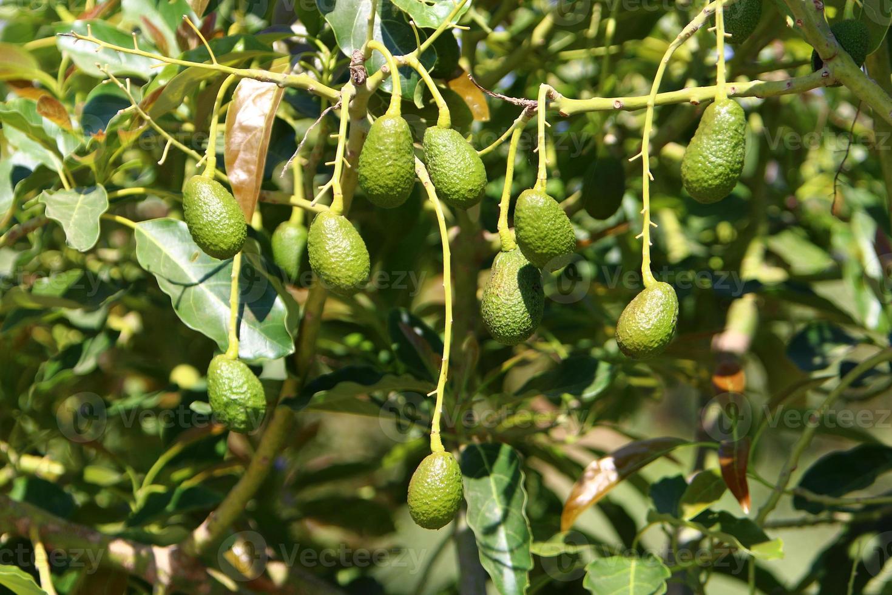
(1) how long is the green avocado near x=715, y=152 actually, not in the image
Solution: Probably 7.7 centimeters.
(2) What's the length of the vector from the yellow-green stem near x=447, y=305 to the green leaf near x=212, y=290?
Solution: That's roughly 30.4 centimeters.
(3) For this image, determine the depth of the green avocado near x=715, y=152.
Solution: The depth is 94.8 centimeters.
